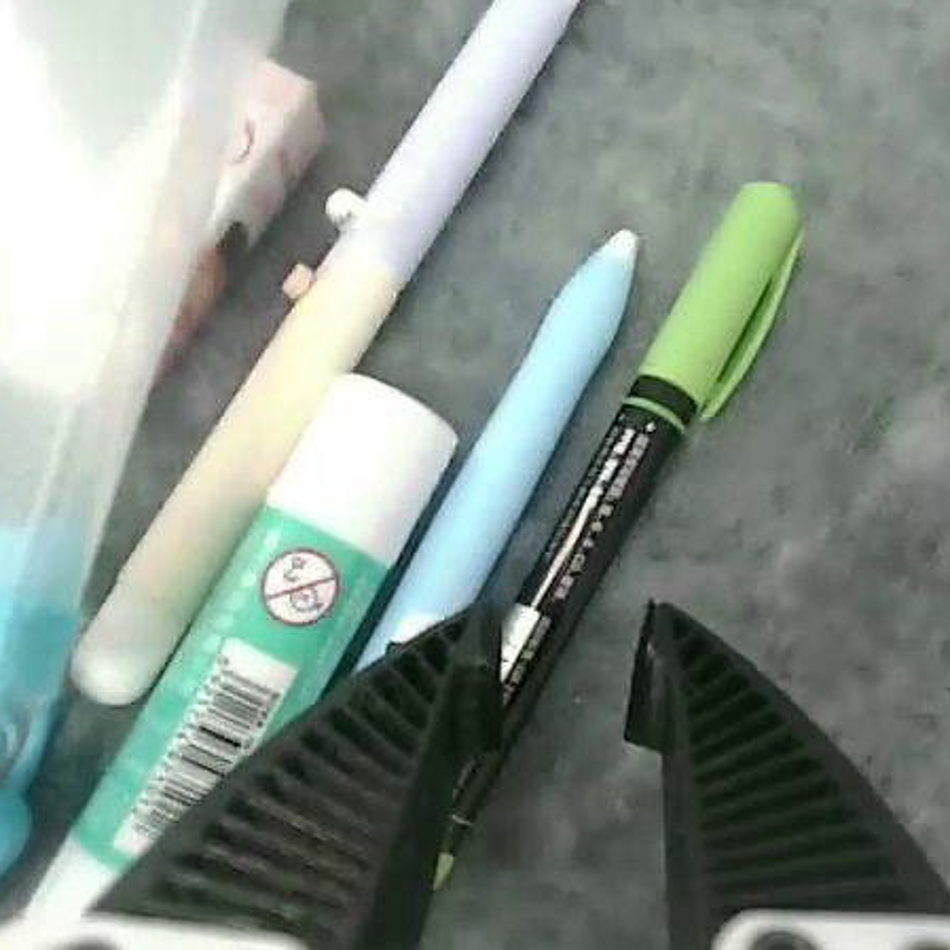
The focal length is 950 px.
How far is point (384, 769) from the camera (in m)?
0.099
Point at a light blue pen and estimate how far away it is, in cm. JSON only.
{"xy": [510, 453], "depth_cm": 14.1}
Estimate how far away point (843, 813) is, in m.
0.093
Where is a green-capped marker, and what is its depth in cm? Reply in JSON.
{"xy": [695, 326], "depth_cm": 15.0}
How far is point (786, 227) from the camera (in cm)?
16.0
